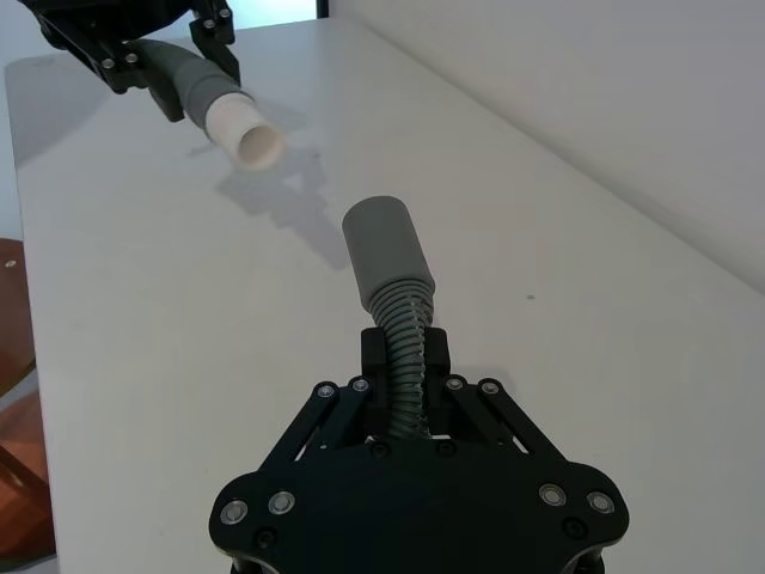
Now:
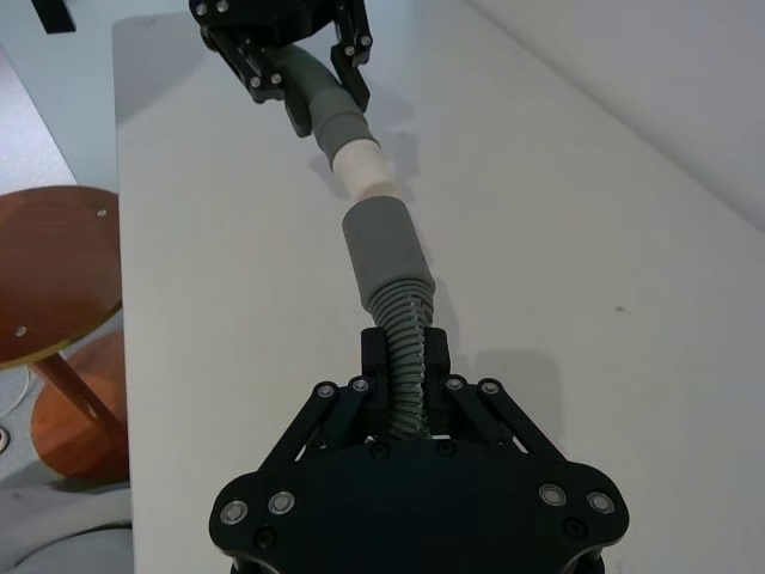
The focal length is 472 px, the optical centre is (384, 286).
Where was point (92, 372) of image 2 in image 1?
[15, 438]
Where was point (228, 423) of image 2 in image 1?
[158, 451]
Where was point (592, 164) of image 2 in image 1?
[490, 166]
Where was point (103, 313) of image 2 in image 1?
[19, 370]
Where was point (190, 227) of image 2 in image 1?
[103, 264]
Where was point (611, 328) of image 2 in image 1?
[519, 311]
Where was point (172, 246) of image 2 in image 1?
[85, 285]
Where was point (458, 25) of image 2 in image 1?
[357, 49]
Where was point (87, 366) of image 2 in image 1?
[9, 433]
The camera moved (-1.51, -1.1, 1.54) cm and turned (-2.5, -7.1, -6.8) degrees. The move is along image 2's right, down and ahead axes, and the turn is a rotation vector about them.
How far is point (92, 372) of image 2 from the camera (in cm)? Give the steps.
Match in image 1: (15, 438)
Lens distortion: small
Without the rotation = (15, 438) rotated by (2.5, 7.1, 6.8) degrees = (92, 367)
Disparity in y = 367 − 372 = -5 px, too small to triangulate
Estimated depth ≈ 113.6 cm
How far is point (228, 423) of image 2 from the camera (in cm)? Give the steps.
Match in image 1: (158, 451)
Lens distortion: small
Without the rotation = (158, 451) rotated by (2.5, 7.1, 6.8) degrees = (213, 398)
Disparity in y = 398 − 423 = -25 px
Pixels from centre = 398 − 286 = 112 px
Depth = (focal length × move down − pixels from centre × move ahead) / disparity = (472 × (-1.1) − 112 × 1.54) / (-25) = (-519.2 − 172.48) / (-25) = -691.68 / (-25) = 27.7 cm
